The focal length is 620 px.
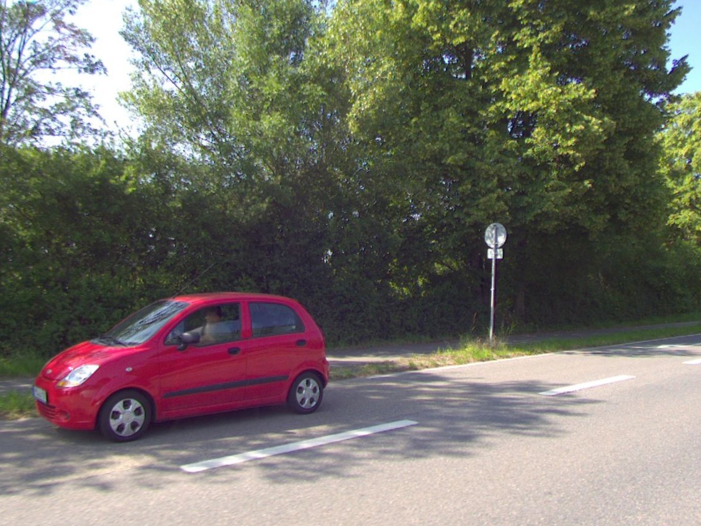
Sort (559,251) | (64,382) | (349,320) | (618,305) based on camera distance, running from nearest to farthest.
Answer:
(64,382)
(349,320)
(559,251)
(618,305)

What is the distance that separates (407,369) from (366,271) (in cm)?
700

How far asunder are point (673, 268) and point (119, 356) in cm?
3263

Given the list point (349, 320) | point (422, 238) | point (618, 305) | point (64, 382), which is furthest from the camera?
point (618, 305)

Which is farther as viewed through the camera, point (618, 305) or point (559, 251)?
point (618, 305)

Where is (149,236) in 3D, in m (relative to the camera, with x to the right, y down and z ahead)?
(-4.93, -0.64, 14.81)

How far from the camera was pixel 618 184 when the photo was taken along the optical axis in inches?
802

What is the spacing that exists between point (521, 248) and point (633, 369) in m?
9.20

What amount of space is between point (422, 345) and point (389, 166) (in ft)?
17.2

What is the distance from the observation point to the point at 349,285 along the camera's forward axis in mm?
17741

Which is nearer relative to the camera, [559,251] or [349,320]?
[349,320]

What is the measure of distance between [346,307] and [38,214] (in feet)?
27.1

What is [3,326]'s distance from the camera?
12.4 metres

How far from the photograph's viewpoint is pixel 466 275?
22.0 meters

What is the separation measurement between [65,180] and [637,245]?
2640cm

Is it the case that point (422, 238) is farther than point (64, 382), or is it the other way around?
point (422, 238)

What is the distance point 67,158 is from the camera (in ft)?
45.5

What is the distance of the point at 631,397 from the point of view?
9.03 meters

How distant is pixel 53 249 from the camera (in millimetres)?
12909

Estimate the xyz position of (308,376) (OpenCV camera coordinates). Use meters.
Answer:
(-0.53, 1.36, 7.62)

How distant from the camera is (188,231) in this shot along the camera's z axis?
49.2ft

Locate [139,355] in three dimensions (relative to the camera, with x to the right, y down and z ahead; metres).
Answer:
(-2.21, 0.93, 6.28)

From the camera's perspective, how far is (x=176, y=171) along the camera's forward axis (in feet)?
50.4
